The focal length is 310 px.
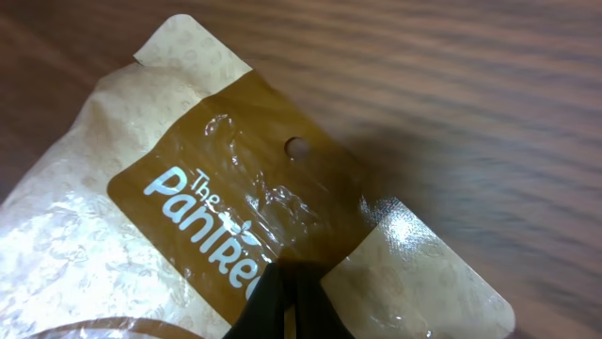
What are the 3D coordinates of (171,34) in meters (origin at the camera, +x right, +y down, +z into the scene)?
(-0.051, -0.054, 0.122)

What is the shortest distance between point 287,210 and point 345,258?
0.076ft

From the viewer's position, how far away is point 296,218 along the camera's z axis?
96 millimetres

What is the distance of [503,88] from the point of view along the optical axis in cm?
9.0

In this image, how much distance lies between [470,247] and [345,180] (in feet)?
0.133

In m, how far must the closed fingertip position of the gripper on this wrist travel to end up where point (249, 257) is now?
0.017

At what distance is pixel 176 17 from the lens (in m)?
0.124

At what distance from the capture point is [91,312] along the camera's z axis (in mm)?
100

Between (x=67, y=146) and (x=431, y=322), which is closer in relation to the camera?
(x=431, y=322)

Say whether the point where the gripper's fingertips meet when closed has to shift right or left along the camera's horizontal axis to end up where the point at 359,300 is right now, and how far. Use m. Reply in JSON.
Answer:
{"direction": "right", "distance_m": 0.019}

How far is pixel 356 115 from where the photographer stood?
10.0 centimetres

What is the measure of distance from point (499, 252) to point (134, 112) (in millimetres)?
125

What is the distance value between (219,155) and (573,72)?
0.354ft

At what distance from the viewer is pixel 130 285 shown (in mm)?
99

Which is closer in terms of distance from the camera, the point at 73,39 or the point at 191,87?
the point at 191,87

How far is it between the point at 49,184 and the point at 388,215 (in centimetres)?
11.9

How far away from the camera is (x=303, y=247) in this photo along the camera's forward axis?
95mm

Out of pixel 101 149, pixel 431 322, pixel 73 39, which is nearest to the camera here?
pixel 431 322

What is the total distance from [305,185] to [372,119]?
1.20 inches

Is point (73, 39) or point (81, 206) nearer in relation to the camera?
point (81, 206)

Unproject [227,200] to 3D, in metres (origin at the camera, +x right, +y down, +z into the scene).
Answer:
(-0.023, 0.010, 0.099)

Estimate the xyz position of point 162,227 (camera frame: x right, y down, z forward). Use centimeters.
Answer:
(-4.5, 2.0, 10.1)

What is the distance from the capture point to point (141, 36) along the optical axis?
0.128 m

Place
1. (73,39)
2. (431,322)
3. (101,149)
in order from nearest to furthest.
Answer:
(431,322)
(101,149)
(73,39)

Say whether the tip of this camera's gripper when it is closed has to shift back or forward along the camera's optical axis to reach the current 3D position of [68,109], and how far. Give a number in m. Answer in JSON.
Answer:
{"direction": "forward", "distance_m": 0.039}

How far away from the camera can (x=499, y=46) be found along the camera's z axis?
0.091m

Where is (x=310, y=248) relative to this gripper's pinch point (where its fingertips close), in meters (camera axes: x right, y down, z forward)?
(0.004, -0.010, 0.000)
